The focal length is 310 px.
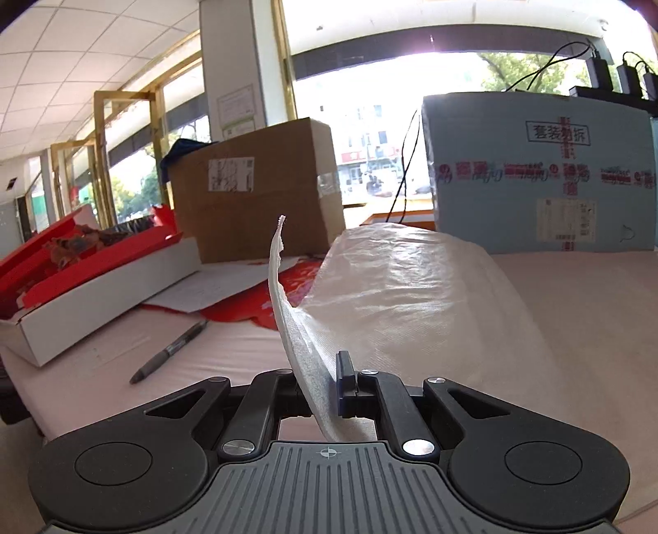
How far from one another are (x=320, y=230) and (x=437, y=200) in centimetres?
24.3

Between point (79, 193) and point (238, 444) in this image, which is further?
point (79, 193)

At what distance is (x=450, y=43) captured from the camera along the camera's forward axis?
2336mm

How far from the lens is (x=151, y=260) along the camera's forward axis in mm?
493

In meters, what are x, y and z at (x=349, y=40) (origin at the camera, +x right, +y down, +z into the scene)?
(0.213, -2.662, 2.569)

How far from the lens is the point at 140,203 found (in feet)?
10.21

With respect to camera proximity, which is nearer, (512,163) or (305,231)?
(512,163)

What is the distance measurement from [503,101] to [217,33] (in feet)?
7.44

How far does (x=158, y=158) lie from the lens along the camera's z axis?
2705 millimetres

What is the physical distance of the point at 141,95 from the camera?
2.39m

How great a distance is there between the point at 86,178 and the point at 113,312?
428.6 cm

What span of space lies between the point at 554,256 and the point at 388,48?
3.27 meters

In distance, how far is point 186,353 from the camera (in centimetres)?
30.2

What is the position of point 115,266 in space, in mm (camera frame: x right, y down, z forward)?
(-360, -28, 423)

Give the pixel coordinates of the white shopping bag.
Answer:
(403, 288)

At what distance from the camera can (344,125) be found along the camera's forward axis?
111.20 inches

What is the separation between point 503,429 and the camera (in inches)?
2.37

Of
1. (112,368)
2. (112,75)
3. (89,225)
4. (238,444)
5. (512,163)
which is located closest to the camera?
(238,444)
